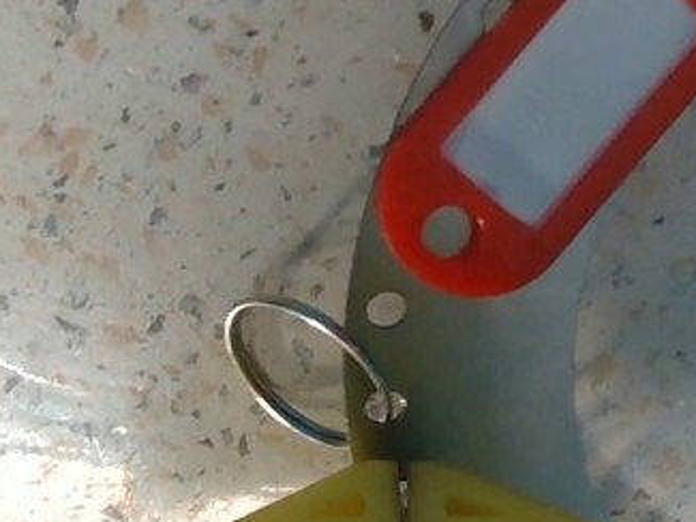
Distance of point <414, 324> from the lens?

4.0 inches

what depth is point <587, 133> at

3.5 inches

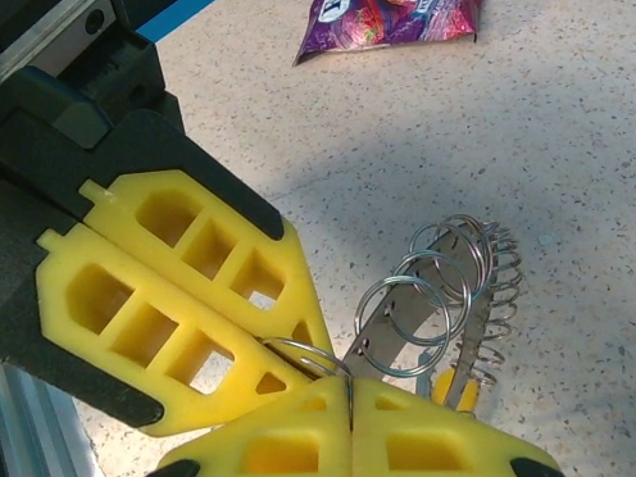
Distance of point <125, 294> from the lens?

4.0 inches

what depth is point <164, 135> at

4.0 inches

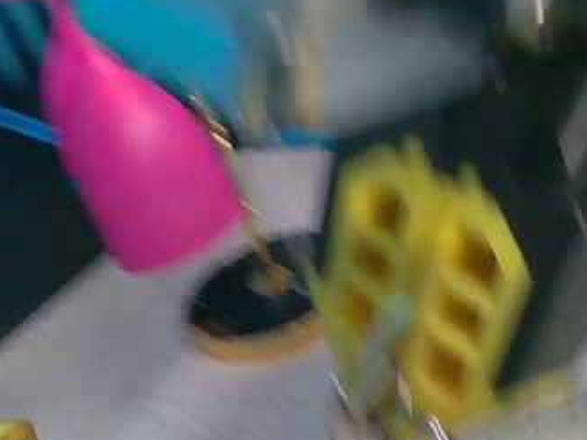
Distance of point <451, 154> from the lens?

4.6 inches

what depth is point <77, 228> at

29.4 inches

